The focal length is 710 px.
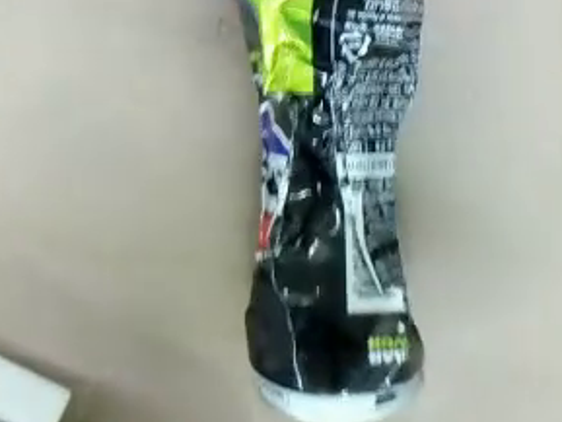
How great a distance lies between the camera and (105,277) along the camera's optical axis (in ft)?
0.79

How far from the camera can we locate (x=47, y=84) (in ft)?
0.75

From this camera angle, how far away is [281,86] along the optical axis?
185 millimetres

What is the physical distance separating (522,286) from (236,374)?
0.11 metres

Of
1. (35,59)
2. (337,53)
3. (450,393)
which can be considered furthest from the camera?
(450,393)

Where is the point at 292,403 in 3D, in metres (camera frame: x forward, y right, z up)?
(0.197, 0.003, -0.055)

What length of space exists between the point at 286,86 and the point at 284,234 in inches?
1.59

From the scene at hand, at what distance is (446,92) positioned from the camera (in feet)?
0.76

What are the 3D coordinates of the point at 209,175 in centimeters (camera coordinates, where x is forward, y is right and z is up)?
(23.6, -2.4, 1.2)

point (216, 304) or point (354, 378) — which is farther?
point (216, 304)

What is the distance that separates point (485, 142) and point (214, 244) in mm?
99

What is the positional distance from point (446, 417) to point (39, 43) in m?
0.20

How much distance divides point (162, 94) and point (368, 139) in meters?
0.08

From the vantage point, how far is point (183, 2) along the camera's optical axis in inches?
8.80

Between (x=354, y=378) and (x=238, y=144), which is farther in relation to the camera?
(x=238, y=144)

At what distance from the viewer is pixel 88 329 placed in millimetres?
246

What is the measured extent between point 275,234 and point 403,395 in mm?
60

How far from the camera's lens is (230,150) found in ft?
0.77

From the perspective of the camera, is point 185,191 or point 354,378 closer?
point 354,378

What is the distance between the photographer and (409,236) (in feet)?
0.80

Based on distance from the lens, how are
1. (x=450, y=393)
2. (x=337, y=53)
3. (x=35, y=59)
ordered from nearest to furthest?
(x=337, y=53) → (x=35, y=59) → (x=450, y=393)

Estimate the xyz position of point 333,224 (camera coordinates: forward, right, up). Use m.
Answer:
(0.193, 0.014, -0.004)

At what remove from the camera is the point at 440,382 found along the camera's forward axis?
255 millimetres
